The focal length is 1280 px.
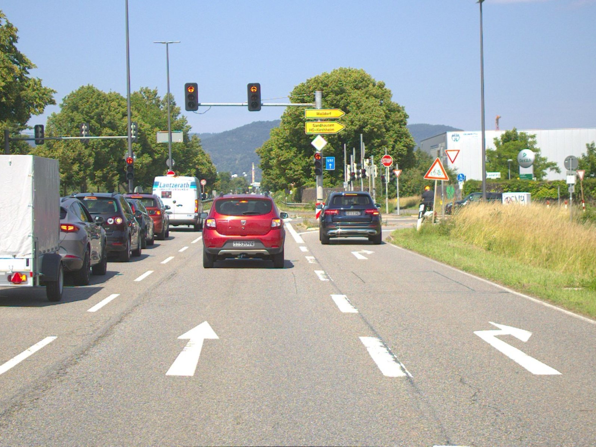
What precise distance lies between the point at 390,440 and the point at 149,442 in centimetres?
151

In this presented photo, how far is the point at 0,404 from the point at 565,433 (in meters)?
4.07

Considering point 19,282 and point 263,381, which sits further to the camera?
point 19,282

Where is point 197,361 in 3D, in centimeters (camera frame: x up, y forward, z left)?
(-126, 1166, 92)

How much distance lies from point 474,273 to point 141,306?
895 centimetres

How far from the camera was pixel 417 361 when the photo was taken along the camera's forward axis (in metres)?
11.8

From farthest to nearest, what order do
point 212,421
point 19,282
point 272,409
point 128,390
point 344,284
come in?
point 344,284
point 19,282
point 128,390
point 272,409
point 212,421

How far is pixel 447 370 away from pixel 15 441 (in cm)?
440

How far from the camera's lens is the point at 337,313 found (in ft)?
54.4

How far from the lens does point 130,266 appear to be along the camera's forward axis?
2678 centimetres

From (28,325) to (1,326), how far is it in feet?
1.02

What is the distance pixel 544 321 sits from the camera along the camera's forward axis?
15.7 metres

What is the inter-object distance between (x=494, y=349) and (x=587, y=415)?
3.74 m

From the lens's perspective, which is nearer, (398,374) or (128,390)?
(128,390)

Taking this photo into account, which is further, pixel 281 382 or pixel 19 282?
pixel 19 282

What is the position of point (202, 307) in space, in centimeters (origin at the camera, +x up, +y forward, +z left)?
(-114, 1729, 130)

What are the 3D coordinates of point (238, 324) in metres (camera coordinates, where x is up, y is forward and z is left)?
(-1.19, 15.14, 0.70)

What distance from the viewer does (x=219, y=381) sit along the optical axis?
1057cm

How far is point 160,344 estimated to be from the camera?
13099 mm

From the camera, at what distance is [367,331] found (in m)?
14.4

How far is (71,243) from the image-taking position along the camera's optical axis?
64.6ft

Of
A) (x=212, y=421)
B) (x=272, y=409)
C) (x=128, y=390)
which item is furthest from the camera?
(x=128, y=390)

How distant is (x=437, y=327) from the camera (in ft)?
48.8
